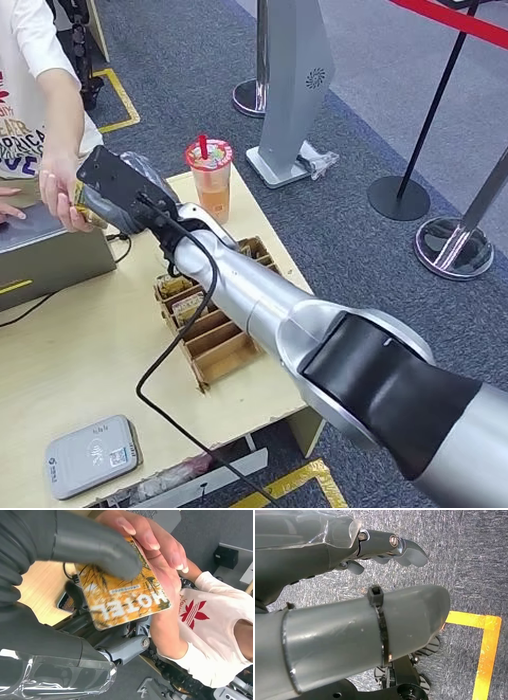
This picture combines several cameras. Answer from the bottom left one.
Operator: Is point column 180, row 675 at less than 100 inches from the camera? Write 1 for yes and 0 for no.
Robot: 1
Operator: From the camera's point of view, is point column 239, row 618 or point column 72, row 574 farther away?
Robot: point column 239, row 618
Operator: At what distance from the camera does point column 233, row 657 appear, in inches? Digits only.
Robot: 22.2
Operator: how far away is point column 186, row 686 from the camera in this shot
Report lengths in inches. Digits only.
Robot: 65.5
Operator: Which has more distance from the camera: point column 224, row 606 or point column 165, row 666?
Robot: point column 165, row 666
